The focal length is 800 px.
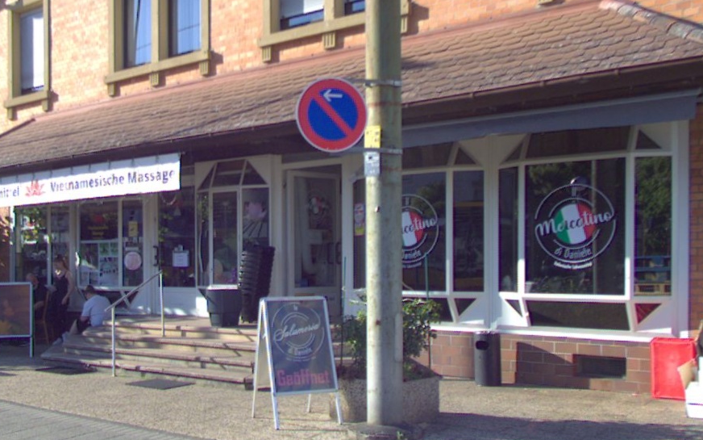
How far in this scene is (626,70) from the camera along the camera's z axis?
25.8 feet

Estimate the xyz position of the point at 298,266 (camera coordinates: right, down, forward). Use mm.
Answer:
(-811, 684, 12139)

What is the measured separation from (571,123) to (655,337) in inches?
97.9

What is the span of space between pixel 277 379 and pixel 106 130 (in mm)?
5956

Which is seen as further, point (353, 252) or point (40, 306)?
point (40, 306)

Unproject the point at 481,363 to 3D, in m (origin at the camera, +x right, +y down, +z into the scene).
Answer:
(1.46, 1.62, 9.64)

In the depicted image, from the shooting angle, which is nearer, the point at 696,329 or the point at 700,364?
the point at 700,364

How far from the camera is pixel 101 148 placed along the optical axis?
11378 mm

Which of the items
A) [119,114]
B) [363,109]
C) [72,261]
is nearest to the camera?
[363,109]

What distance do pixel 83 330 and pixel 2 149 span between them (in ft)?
12.1

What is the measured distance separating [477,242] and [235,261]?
3.69 metres

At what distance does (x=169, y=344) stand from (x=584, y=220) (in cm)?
529

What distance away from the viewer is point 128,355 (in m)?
10.5

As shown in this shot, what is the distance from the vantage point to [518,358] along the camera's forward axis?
9.81m

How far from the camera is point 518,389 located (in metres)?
9.33

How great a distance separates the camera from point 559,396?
8.90 m

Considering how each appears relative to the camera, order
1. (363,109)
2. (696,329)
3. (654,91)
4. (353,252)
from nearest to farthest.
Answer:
(363,109) → (654,91) → (696,329) → (353,252)

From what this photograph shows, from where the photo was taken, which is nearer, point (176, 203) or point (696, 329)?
point (696, 329)

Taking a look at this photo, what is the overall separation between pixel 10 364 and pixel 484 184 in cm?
709

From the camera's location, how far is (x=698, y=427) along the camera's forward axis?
24.8ft

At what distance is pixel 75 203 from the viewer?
13.9m

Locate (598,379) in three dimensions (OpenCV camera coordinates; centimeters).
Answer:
(263, 170, 935)

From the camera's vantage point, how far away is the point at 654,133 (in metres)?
9.19
